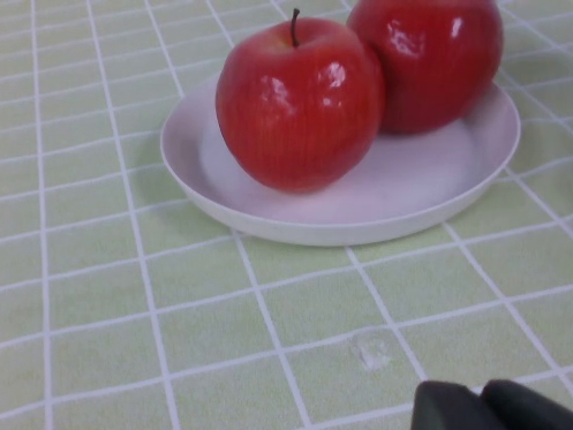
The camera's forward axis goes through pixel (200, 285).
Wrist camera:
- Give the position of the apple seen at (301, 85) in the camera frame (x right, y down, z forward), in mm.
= (44, -87, 302)
